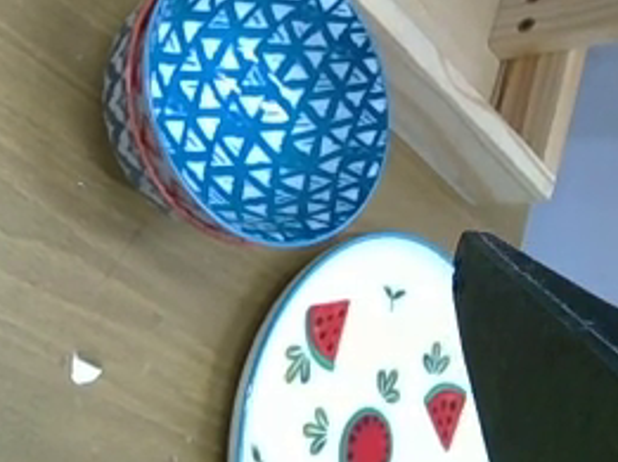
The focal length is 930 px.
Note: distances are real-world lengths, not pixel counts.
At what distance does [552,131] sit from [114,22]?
0.276 metres

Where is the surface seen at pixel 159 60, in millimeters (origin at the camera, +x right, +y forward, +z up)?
(-61, 369, 69)

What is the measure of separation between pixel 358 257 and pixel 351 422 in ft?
0.268

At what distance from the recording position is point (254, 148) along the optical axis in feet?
1.307

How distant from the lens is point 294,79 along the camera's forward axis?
1.324 feet

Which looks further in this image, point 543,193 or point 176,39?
point 543,193

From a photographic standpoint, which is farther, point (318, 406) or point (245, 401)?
point (318, 406)

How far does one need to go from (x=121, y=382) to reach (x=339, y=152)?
131mm

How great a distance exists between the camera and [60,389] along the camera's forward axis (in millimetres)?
362

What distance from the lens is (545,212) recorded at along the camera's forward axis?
0.660 meters

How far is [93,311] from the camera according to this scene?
14.71 inches

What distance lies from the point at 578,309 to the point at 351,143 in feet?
0.931

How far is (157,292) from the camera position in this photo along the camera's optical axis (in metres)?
0.397

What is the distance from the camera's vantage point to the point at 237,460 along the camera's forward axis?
40.7cm

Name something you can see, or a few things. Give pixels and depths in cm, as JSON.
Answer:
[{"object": "white plate", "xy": [370, 448], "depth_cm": 48.5}, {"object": "blue-patterned bowl", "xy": [252, 93], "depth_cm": 40.1}]

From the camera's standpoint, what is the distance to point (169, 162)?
0.318 m

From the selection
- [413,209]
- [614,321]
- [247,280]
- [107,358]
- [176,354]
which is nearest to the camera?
[614,321]

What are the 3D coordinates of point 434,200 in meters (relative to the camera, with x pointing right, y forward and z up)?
(0.071, 0.544, 0.018)
